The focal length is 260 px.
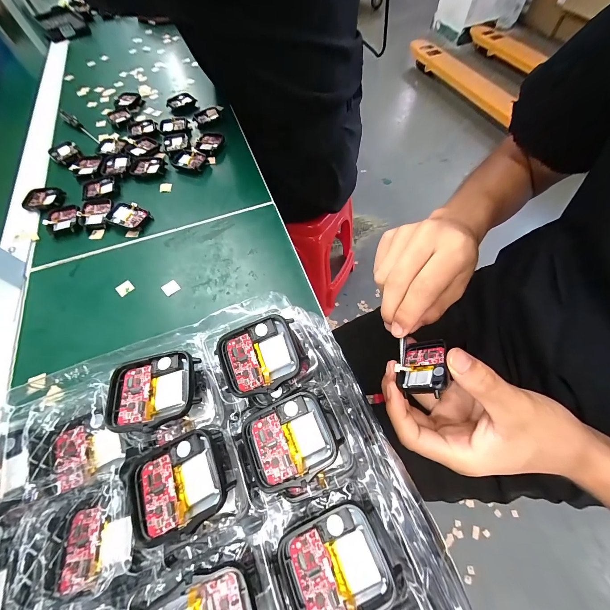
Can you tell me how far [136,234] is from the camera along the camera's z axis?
32.5 centimetres

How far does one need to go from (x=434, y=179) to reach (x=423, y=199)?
0.13 m

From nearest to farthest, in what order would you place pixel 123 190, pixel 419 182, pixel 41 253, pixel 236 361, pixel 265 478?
pixel 265 478
pixel 236 361
pixel 41 253
pixel 123 190
pixel 419 182

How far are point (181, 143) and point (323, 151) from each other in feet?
0.92

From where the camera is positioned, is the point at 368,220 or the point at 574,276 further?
the point at 368,220

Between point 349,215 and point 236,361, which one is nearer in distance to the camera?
point 236,361

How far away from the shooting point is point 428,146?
5.142ft

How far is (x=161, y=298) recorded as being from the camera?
0.28 meters

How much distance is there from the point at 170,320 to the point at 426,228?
25.5cm

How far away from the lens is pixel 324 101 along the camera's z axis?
459 millimetres

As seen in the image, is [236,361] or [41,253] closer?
[236,361]

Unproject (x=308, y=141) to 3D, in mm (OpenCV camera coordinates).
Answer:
(8, -325, 521)

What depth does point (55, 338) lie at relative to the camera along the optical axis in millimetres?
262

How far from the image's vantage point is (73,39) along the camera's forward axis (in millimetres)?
618

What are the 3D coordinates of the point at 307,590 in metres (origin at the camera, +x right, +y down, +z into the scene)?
(0.001, 0.119, 0.110)

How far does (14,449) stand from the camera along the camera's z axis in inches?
5.77

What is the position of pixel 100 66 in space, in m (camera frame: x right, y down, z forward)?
(-0.434, -0.507, 0.559)

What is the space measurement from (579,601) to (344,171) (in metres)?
1.21

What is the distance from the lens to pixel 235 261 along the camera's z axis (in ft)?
0.99

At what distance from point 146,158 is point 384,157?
5.029 feet

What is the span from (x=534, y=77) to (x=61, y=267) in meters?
0.56

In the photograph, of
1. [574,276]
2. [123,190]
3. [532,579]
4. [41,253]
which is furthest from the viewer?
[532,579]

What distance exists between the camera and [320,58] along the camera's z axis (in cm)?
41.2
